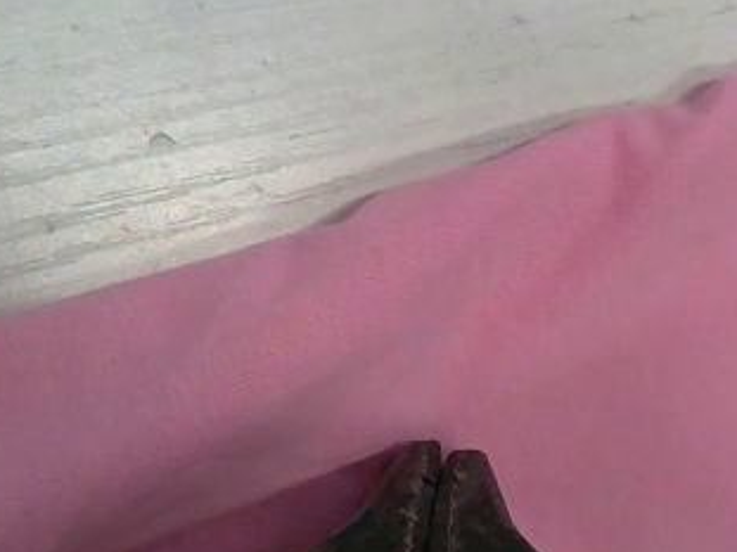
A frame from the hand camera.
Question: If I drew a straight line from the spot at (297, 453) to the spot at (460, 247), how long would it be?
A. 9 cm B. 4 cm
Answer: B

Question: If I drew a straight line from the spot at (299, 472) to the spot at (418, 482), how long would it be?
A. 2 cm B. 4 cm
Answer: A

Question: If I drew a straight line from the spot at (216, 475) to the spot at (88, 292), how long would it be? Give it in cm. Round it.
Answer: 3 cm

Question: How far off is the spot at (299, 472) from whoever took this picture?
A. 28 cm B. 14 cm
Answer: B

Question: Estimate how far from the lens the spot at (95, 479) is.
A. 8 cm B. 4 cm C. 12 cm D. 6 cm
Answer: C

Question: From the camera's point of view, is the spot at (88, 292) more than 6.9 cm away?
A. Yes B. No
Answer: A

Question: Need depth of the spot at (460, 247) from the camera.
A. 11 cm B. 15 cm
Answer: B

Question: I'd like the distance from the camera to the spot at (297, 453).
A. 63 cm B. 14 cm C. 30 cm
Answer: B

